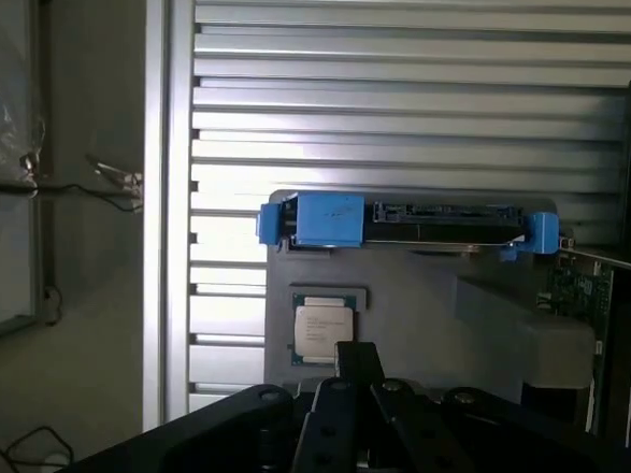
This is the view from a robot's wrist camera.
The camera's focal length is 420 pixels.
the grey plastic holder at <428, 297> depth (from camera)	0.317m
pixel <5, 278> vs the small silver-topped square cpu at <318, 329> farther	Pixel <5, 278>
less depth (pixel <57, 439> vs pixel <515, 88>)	Pixel <515, 88>
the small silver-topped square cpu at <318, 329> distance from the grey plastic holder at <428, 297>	0.086m
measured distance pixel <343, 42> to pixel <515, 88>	0.134m
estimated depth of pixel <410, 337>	0.319m
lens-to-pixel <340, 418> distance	0.091m
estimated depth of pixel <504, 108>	0.315m
